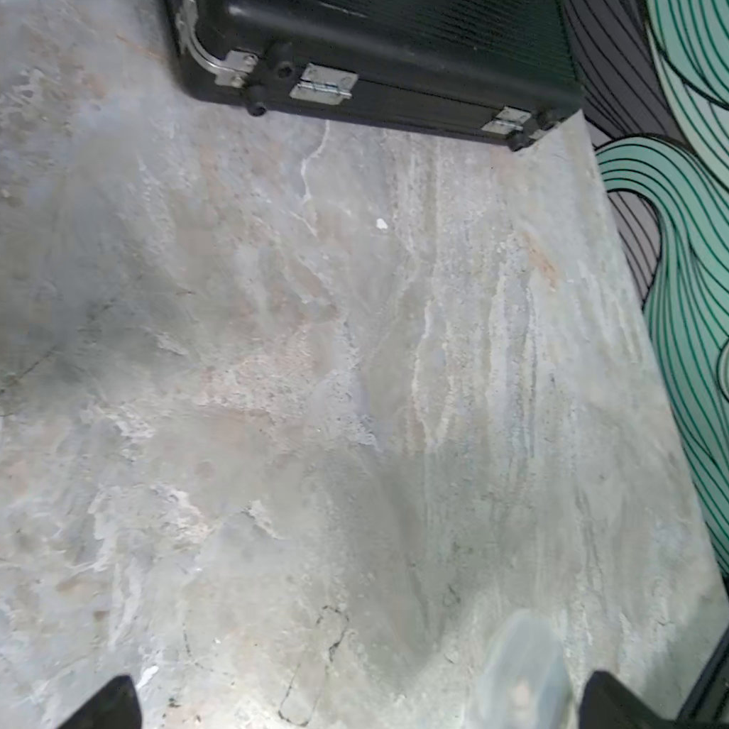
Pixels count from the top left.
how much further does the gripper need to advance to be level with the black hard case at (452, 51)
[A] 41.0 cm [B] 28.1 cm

[B] 28.1 cm

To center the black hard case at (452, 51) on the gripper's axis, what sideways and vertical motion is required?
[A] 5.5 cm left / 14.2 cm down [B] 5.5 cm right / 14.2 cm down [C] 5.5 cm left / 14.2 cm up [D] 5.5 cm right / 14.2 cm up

[D] 5.5 cm right / 14.2 cm up

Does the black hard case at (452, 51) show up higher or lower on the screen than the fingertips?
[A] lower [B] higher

[B] higher

